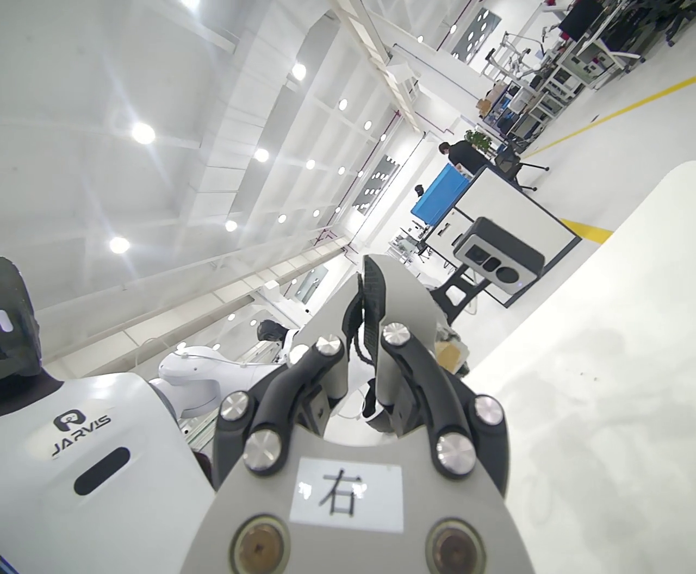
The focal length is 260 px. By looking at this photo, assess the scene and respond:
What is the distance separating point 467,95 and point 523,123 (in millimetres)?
1525

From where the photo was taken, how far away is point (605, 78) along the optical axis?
3865 millimetres

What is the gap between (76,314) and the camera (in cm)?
293.0

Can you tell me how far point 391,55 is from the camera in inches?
181.45

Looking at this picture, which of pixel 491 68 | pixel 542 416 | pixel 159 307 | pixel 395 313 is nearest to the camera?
pixel 395 313

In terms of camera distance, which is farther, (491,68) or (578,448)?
(491,68)

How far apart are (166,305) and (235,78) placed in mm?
3574

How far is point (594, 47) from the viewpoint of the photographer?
3.543 m

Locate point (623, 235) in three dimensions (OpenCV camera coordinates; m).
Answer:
(0.466, -0.066, 0.417)

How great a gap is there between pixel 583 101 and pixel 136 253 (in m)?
7.425

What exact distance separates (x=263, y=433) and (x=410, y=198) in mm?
6677

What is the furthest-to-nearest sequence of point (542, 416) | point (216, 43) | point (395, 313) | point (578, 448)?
point (216, 43) > point (542, 416) > point (578, 448) > point (395, 313)

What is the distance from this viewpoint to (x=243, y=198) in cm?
418.9

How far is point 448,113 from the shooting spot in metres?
6.051

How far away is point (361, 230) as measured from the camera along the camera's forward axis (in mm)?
6532

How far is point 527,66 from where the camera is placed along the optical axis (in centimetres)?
490.7

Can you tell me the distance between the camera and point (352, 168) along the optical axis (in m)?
6.432

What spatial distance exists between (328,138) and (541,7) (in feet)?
15.680

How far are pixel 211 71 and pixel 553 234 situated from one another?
3618 millimetres

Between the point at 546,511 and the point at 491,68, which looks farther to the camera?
the point at 491,68

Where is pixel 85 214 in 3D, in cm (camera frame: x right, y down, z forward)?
(-278.4, -61.5, 244.1)

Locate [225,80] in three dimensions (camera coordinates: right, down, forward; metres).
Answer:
(-1.433, -2.167, 2.743)

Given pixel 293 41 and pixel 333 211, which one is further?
pixel 333 211
